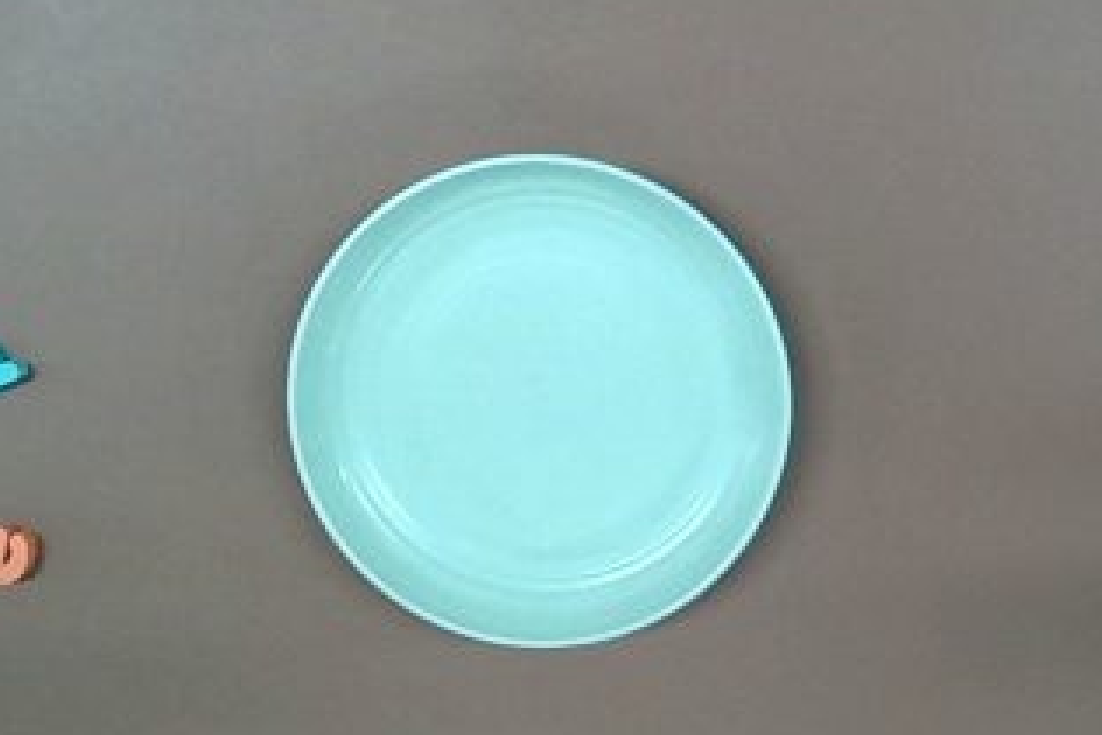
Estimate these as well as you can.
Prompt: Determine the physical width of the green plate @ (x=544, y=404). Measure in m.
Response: Roughly 0.198 metres

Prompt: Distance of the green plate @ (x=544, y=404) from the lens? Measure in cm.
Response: Roughly 55.7 centimetres

